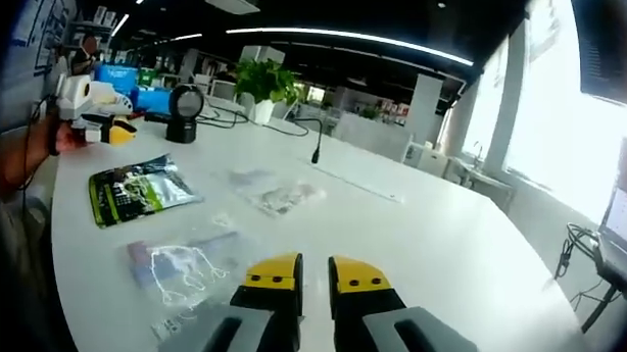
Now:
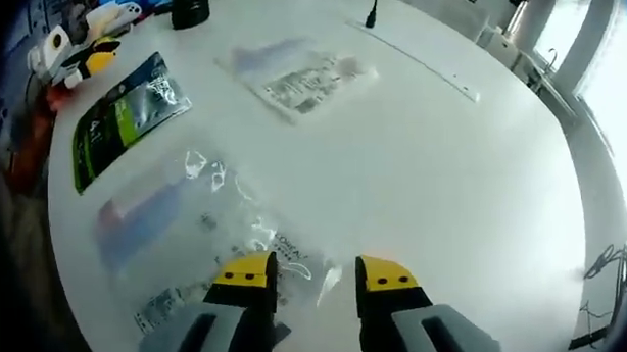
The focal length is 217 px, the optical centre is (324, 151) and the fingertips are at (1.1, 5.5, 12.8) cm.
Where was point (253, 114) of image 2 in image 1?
[249, 213]
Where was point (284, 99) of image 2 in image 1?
[267, 205]
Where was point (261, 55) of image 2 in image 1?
[246, 177]
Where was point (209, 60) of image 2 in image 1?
[207, 172]
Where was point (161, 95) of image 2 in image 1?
[179, 186]
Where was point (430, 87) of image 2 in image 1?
[363, 198]
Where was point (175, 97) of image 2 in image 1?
[190, 191]
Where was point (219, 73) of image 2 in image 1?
[218, 183]
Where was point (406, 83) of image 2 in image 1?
[346, 197]
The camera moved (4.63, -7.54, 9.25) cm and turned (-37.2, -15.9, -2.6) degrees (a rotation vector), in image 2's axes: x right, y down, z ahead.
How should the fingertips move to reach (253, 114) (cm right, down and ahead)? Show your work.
Match in image 1: (249, 213)
Lens distortion: small
With the camera's turn undone = (249, 213) rotated by (37.2, 15.9, 2.6) degrees = (313, 64)
Disparity in x = 313 - 253 = 60 px
Pixels from centre = 313 - 324 = -11 px
Depth = (focal length * move right - pixels from centre * move ahead) / disparity = (217 * 4.63 - (-11) * 9.25) / 60 = (1004.71 - (-101.75)) / 60 = 1106.46 / 60 = 18.4 cm
Right of the camera: about -6.2 cm
Down from the camera: about -3.3 cm
From the fingertips = (right, down, depth) - fingertips = (-6.2, -3.3, 18.4) - (1.1, 5.5, 12.8) = (-7.3, -8.8, 5.6) cm
Between the fingers? no
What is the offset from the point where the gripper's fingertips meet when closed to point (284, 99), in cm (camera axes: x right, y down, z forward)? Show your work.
Match in image 1: (267, 205)
Lens distortion: small
With the camera's turn undone = (267, 205) rotated by (37.2, 15.9, 2.6) degrees = (330, 56)
Disparity in x = 330 - 284 = 46 px
Pixels from centre = 330 - 324 = 6 px
Depth = (focal length * move right - pixels from centre * move ahead) / disparity = (217 * 4.63 - 6 * 9.25) / 46 = (1004.71 - 55.5) / 46 = 949.21 / 46 = 20.6 cm
Right of the camera: about -3.9 cm
Down from the camera: about -5.1 cm
From the fingertips = (right, down, depth) - fingertips = (-3.9, -5.1, 20.6) - (1.1, 5.5, 12.8) = (-5.0, -10.6, 7.8) cm
Between the fingers? no
